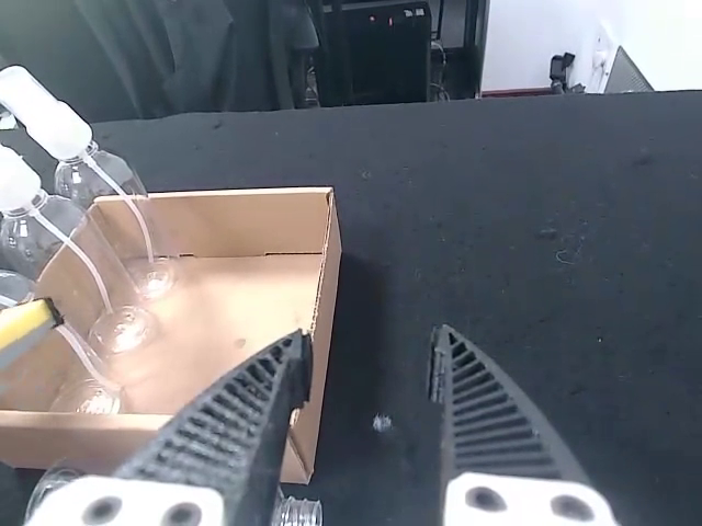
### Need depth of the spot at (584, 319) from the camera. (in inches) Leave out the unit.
10.0

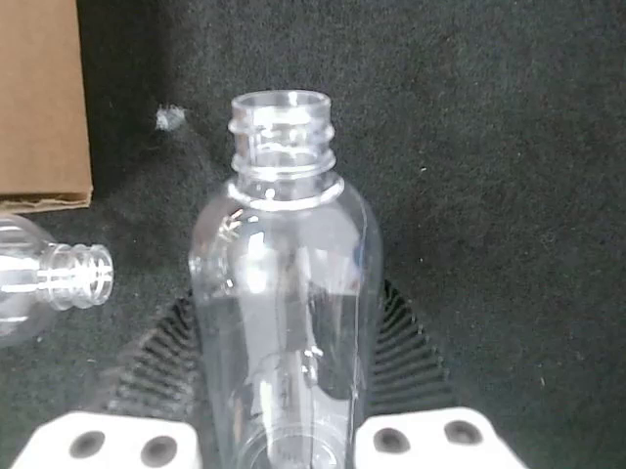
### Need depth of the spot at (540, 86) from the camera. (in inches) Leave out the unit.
5.7

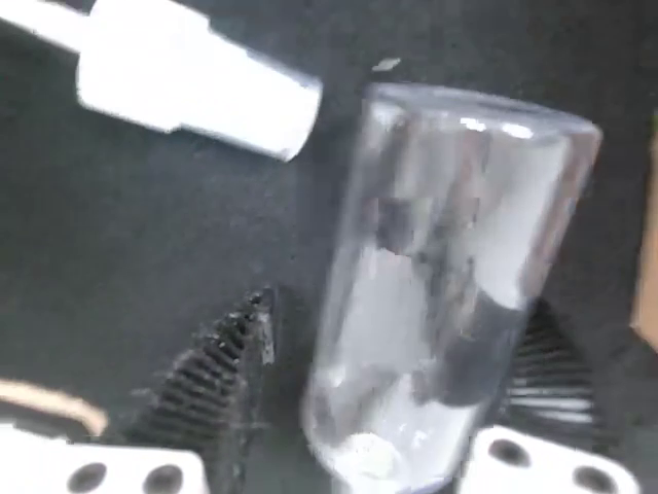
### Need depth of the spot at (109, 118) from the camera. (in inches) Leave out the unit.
4.2

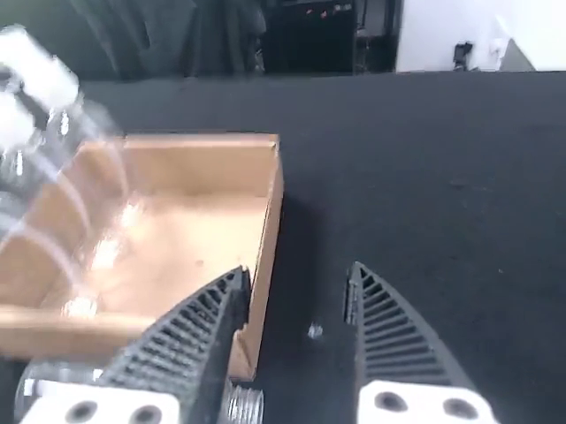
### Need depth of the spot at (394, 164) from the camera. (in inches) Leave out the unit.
12.0

